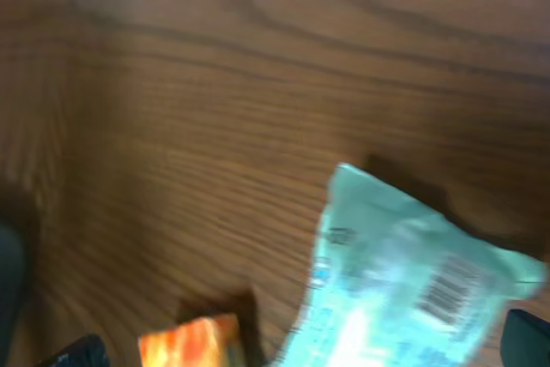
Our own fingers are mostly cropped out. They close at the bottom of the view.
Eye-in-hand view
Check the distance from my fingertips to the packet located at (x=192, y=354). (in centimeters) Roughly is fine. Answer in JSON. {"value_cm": 10}
